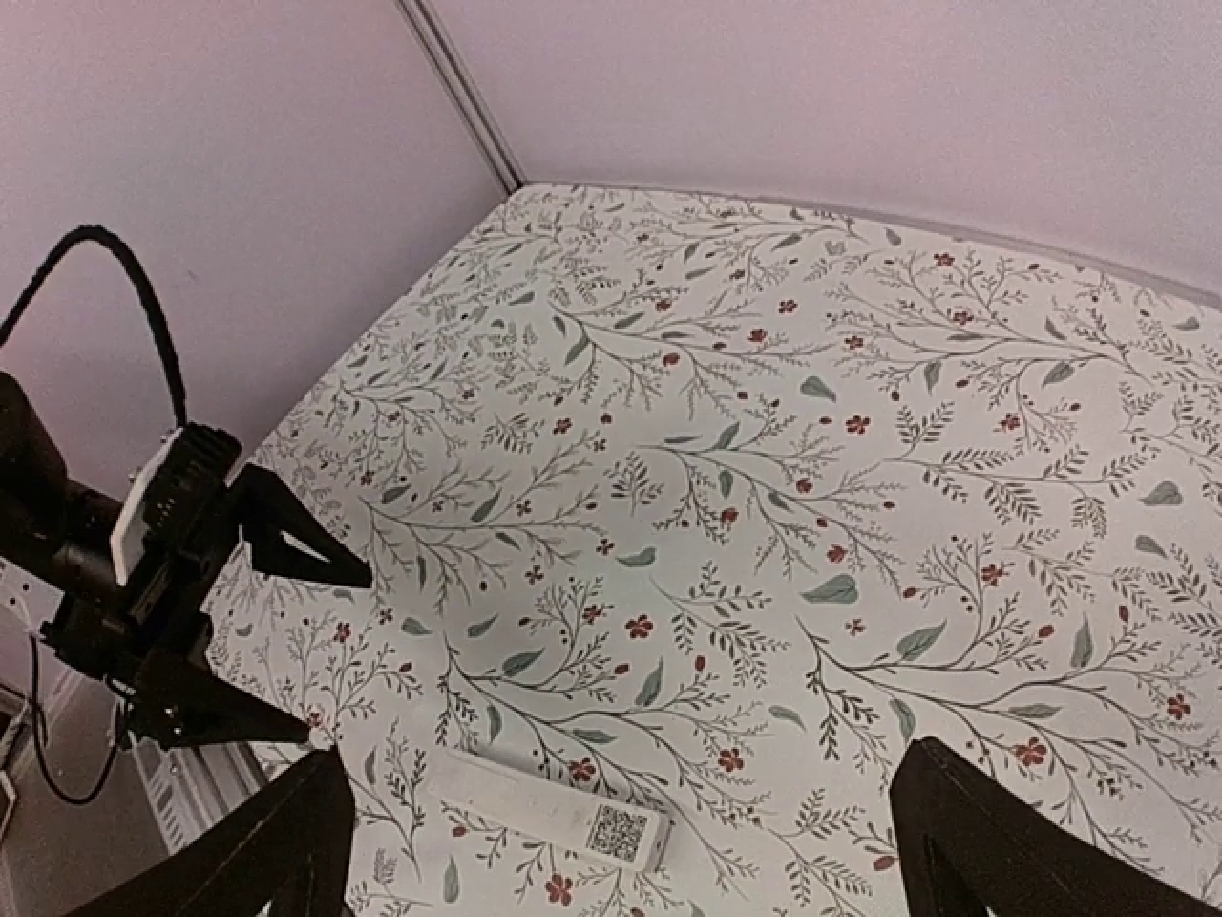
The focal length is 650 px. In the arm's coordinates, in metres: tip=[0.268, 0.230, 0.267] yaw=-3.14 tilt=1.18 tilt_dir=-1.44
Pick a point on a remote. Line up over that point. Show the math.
Remote: pixel (547, 801)
Spot straight below the gripper: (775, 880)
Error right in the image ≈ -0.119 m
Error up in the image ≈ 0.053 m
Image right, in the arm's axes = (cos(yaw), sin(yaw)) = (cos(-3.14), sin(-3.14)) = (-1.000, -0.002)
Image up, in the arm's axes = (-sin(yaw), cos(yaw)) = (0.002, -1.000)
Move = error right · image right + error up · image up = -0.119 · (-1.000, -0.002) + 0.053 · (0.002, -1.000) = (0.119, -0.053) m
Target = tip + move = (0.268, 0.230) + (0.119, -0.053) = (0.387, 0.177) m
Distance to move = √(0.119² + (-0.053)²) = 0.130 m
Lined up to begin with (within 0.02 m)? 0.130 ≥ 0.02, so no
